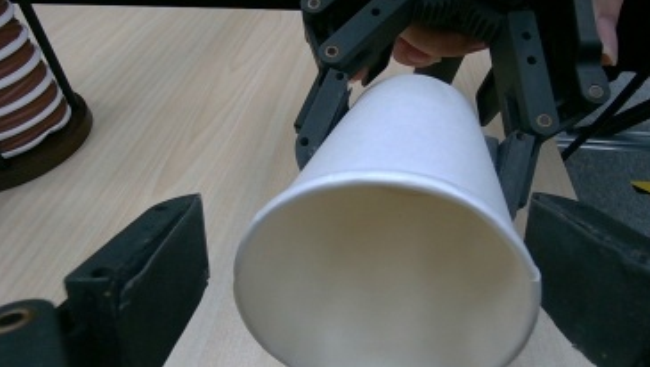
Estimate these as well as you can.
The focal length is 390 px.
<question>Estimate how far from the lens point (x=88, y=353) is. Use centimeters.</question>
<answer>6.2 cm</answer>
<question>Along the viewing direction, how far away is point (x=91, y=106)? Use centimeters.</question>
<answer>31.1 cm</answer>
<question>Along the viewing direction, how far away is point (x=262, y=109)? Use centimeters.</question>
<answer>29.9 cm</answer>
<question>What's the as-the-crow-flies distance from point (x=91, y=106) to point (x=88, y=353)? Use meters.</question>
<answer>0.304 m</answer>
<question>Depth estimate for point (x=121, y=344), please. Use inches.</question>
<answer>2.5 in</answer>
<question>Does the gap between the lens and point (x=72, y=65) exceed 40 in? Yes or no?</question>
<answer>no</answer>
